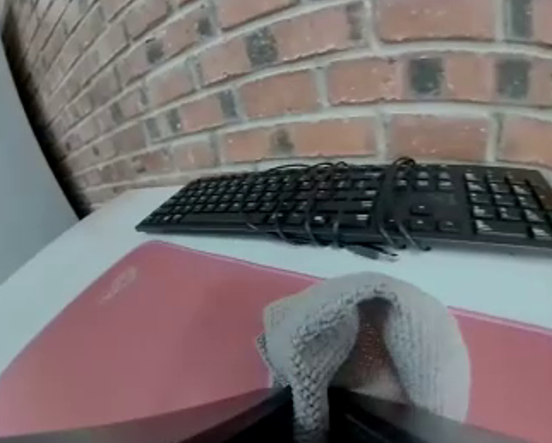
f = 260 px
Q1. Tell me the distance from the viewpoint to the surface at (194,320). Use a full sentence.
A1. The z-distance from the camera to the surface at (194,320) is 168 millimeters.

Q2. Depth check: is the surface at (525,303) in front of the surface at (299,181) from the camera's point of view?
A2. yes

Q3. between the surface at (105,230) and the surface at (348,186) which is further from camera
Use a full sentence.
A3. Comparing the surface at (348,186) and the surface at (105,230), the more distant object is the surface at (105,230).

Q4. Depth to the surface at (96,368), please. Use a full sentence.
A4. The depth at the surface at (96,368) is 149 millimeters.

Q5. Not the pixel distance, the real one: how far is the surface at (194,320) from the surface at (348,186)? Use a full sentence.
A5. The real-world distance between the surface at (194,320) and the surface at (348,186) is approximately 169 millimeters.

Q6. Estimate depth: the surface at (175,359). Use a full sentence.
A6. The range from the camera to the surface at (175,359) is 142 millimeters.

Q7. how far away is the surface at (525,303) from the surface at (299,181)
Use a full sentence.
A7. Taking depth into account, the surface at (299,181) and the surface at (525,303) are 224 millimeters apart.

